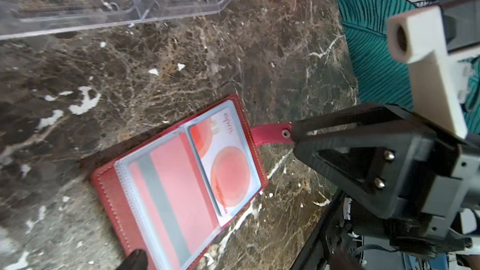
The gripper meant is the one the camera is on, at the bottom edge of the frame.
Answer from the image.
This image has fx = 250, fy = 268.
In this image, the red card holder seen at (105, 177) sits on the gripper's left.
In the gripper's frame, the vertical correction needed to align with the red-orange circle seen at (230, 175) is 7 cm down.
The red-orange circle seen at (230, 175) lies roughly 15 cm from the fingertips.
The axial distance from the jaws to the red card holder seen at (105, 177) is 7 cm.
